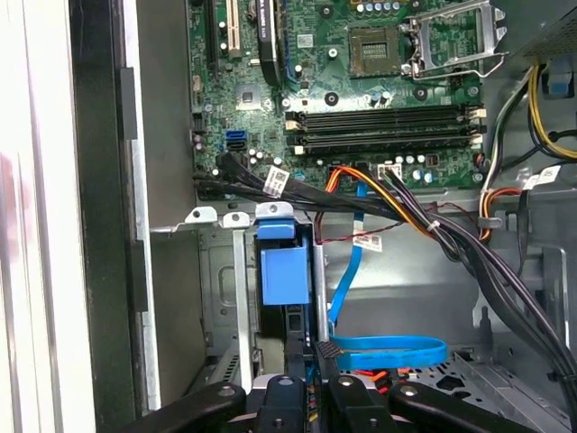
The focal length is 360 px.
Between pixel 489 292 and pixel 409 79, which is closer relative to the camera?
pixel 489 292

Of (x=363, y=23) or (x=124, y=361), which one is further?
(x=363, y=23)

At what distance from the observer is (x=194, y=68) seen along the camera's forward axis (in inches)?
12.03

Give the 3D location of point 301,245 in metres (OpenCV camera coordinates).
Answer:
(0.007, 0.012, 0.174)

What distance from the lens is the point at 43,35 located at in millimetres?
332

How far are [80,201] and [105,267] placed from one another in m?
0.030

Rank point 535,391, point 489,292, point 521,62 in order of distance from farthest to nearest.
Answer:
point 521,62 > point 535,391 > point 489,292

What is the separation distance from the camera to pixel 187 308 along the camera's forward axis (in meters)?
0.273

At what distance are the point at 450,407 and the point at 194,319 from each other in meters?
0.228

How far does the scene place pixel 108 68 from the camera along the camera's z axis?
15.1 centimetres

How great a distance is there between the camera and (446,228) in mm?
247

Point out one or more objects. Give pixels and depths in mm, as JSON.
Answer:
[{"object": "disk", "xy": [286, 275], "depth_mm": 166}]

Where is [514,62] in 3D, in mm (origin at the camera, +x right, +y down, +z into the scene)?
(178, -124, 277)

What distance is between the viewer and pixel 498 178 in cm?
30.4

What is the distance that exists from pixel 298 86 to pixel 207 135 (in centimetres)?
8.8

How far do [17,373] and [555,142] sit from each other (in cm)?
53.3

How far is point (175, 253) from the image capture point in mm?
256

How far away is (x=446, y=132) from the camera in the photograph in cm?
29.0
